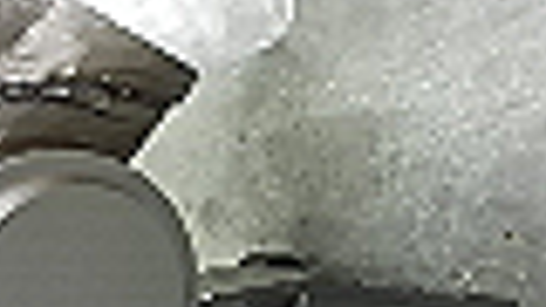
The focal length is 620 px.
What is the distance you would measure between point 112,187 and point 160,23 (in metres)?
0.269

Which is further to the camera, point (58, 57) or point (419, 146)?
point (419, 146)

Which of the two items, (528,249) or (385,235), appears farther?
(385,235)

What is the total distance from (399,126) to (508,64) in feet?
0.523

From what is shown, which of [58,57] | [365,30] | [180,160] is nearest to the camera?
[58,57]

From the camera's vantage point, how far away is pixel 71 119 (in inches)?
20.59

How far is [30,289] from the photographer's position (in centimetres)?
28.4

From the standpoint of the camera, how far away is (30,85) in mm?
509

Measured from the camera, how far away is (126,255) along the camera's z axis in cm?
30.8

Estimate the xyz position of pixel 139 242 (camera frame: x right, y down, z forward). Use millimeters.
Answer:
(-64, 44, 314)

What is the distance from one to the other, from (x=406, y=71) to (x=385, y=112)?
5.8cm

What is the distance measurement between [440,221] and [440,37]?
0.225 m

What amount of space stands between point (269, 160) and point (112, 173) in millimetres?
646

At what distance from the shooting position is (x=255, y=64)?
0.983 meters

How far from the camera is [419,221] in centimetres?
74.5

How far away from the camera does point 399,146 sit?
2.546 ft

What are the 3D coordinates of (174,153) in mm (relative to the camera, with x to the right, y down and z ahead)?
(-170, 2, 1141)

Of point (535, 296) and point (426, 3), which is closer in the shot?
point (535, 296)

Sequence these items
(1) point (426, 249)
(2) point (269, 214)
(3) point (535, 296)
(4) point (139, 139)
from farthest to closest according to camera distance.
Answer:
(2) point (269, 214) > (1) point (426, 249) > (3) point (535, 296) > (4) point (139, 139)

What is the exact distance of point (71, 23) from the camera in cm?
51.5

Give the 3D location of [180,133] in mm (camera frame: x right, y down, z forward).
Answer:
(-156, -34, 1129)

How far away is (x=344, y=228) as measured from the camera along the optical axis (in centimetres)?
83.4

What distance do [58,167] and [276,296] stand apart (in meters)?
0.350
